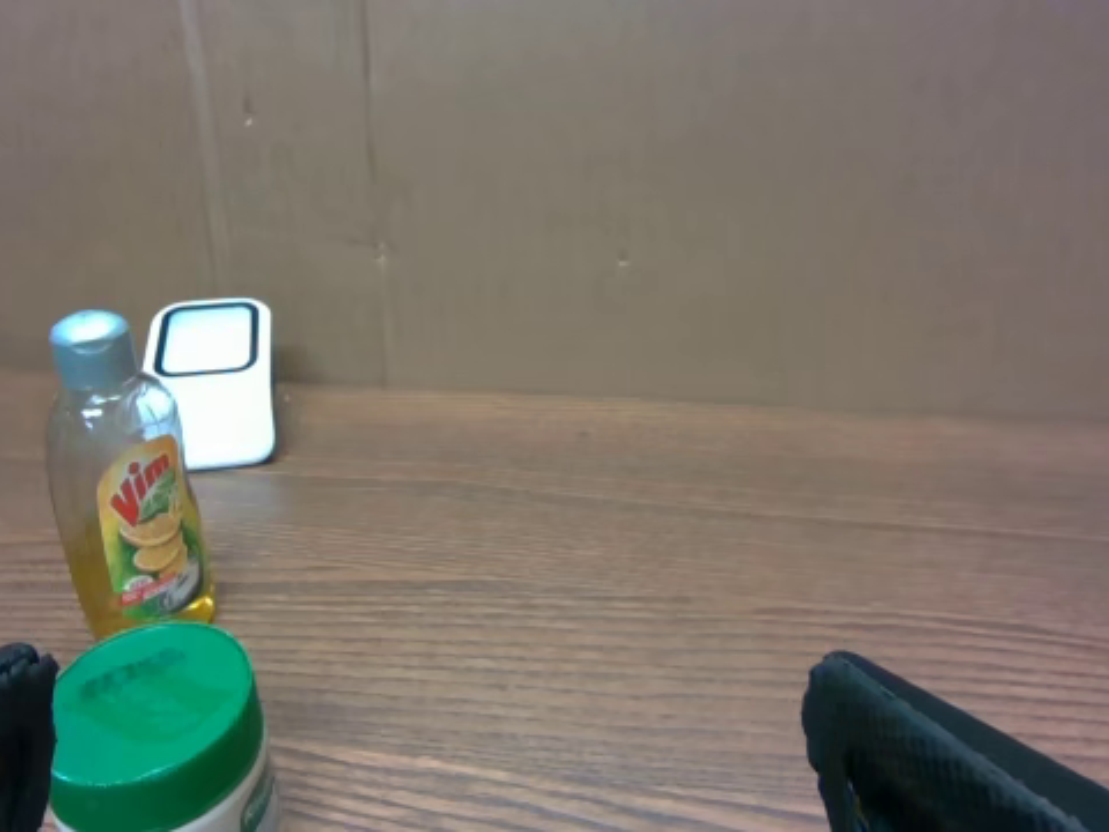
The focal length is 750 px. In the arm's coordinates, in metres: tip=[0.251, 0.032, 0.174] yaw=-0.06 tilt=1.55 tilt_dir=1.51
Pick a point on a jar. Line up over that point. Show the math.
Jar: at (160, 770)
Going straight down, the gripper lands: below the picture
Gap right in the picture: about -0.082 m
Gap up in the picture: about 0.072 m
Picture right, in the arm's axes = (cos(yaw), sin(yaw)) = (cos(-0.06), sin(-0.06)) = (0.998, -0.060)
Picture up, in the arm's axes = (-sin(yaw), cos(yaw)) = (0.060, 0.998)
Move = gap right * picture right + gap up * picture up = -0.082 * (0.998, -0.060) + 0.072 * (0.060, 0.998) = (-0.078, 0.077) m
Goal = tip + move = (0.251, 0.032) + (-0.078, 0.077) = (0.173, 0.109) m
Distance to move = sqrt((-0.078)^2 + 0.077^2) = 0.110 m
Lined up before the move (within 0.02 m)? 0.110 >= 0.02, so no
